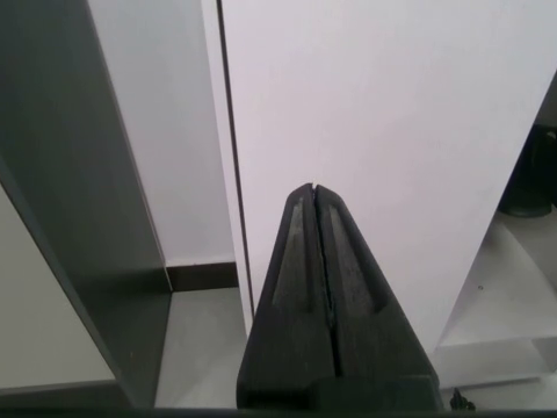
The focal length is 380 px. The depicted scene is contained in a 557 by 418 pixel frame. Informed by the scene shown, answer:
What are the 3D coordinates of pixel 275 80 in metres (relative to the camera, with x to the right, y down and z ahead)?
(-0.002, -0.085, 0.255)

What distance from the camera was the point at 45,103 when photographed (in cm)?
35.3

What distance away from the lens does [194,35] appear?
0.487 m

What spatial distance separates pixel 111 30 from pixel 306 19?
1.138ft

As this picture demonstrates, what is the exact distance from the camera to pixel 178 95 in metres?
0.533

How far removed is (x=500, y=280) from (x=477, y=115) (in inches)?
16.83

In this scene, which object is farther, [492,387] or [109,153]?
[492,387]

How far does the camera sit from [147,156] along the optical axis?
588 mm

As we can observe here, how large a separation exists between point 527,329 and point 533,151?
0.856ft

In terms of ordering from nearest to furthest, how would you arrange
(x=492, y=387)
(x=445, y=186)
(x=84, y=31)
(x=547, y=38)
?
1. (x=547, y=38)
2. (x=445, y=186)
3. (x=84, y=31)
4. (x=492, y=387)

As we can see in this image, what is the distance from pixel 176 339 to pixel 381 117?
58.4 cm

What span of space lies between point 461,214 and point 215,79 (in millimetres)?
254

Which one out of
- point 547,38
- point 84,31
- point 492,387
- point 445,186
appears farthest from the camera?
point 492,387

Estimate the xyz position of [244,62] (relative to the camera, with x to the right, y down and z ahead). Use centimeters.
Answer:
(-2.2, -9.3, 24.4)

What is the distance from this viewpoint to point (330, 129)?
11.22 inches

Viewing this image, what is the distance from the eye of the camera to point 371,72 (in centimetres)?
26.1

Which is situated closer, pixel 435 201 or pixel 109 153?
pixel 435 201

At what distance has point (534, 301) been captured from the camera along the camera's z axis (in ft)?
1.923

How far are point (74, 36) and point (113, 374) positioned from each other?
401 millimetres

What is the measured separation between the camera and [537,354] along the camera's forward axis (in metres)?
0.630

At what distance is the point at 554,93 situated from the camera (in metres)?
0.581

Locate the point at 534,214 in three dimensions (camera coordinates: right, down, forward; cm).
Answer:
(28.2, 0.6, 42.0)

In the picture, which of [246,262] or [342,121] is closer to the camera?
[342,121]
